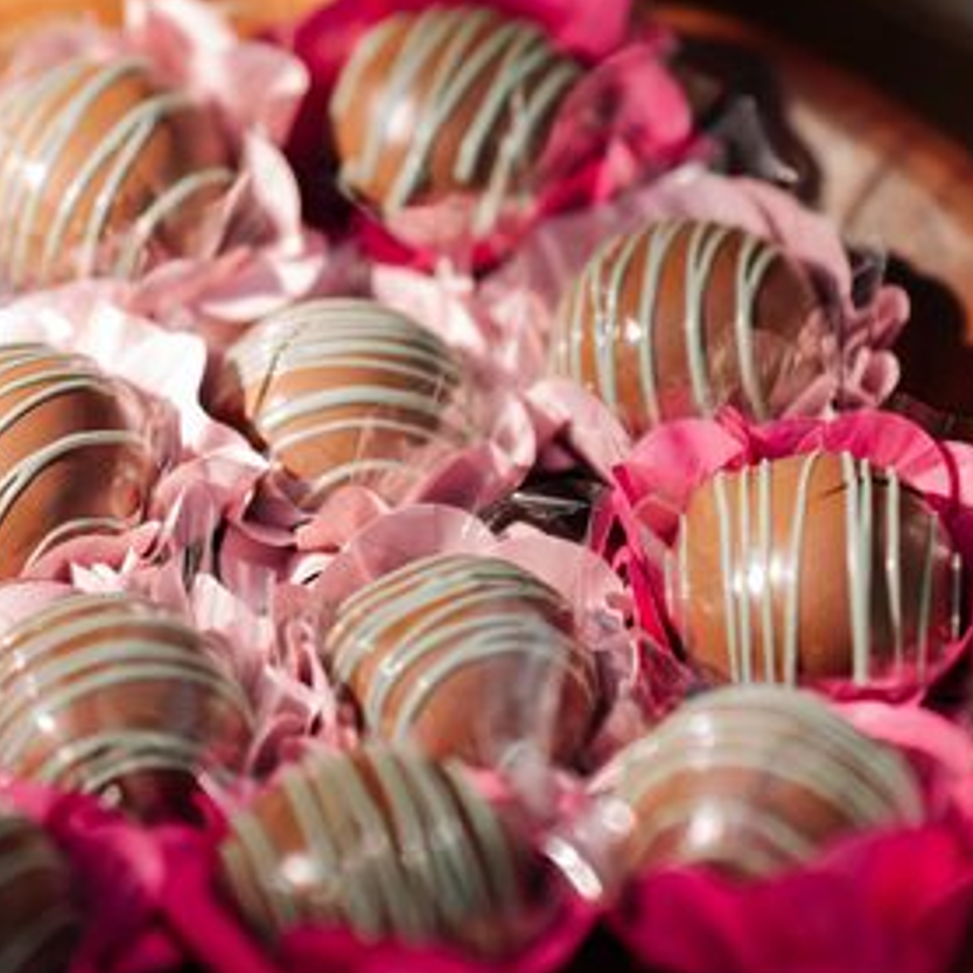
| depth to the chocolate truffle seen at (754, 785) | 394mm. |
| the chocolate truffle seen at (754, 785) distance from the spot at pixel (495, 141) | 118mm. |
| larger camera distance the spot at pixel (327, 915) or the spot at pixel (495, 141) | The spot at pixel (495, 141). |
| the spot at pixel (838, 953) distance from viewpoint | 378mm. |
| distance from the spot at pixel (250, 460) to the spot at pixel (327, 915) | 75mm. |
